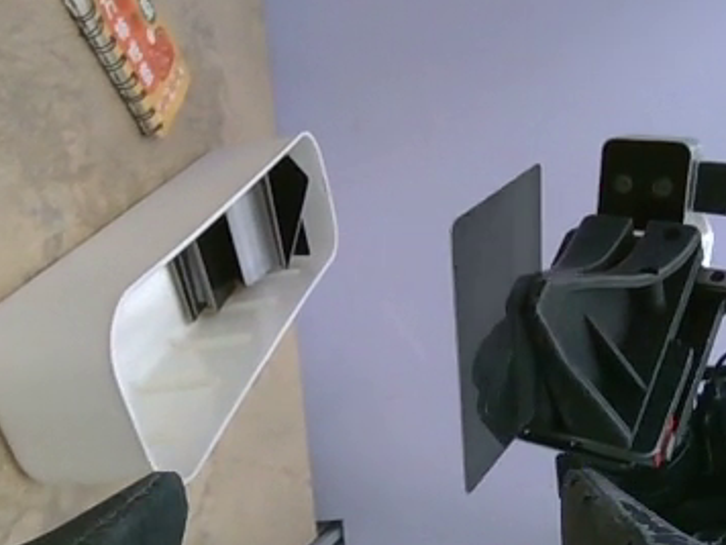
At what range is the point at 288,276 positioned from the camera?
61.1cm

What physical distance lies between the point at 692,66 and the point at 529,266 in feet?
1.821

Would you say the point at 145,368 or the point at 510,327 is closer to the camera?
the point at 510,327

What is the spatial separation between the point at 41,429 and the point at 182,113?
0.977ft

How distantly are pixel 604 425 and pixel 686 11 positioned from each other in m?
0.559

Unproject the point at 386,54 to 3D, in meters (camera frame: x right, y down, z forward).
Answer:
(0.024, -0.207, 0.783)

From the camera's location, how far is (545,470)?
29.01 inches

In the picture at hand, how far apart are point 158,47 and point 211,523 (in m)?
0.332

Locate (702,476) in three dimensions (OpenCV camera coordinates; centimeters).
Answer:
(16.5, 9.8, 36.7)

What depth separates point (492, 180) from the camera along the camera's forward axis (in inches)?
29.67

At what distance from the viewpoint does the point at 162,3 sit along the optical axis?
59.0cm

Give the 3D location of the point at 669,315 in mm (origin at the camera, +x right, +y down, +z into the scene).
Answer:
(120, 17, 302)

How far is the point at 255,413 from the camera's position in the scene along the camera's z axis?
66.3 cm

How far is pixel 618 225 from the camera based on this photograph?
0.333m

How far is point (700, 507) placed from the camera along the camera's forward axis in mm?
366

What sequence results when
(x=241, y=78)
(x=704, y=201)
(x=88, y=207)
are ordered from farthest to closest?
1. (x=241, y=78)
2. (x=88, y=207)
3. (x=704, y=201)

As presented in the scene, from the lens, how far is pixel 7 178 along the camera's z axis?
414 mm

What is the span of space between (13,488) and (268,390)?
31.8cm

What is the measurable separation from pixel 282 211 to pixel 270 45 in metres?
0.253

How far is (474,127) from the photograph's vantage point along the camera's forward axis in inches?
29.86

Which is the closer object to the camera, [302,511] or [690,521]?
[690,521]

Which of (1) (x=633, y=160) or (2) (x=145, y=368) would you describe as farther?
(2) (x=145, y=368)

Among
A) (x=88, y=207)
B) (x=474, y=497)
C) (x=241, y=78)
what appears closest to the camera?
(x=88, y=207)
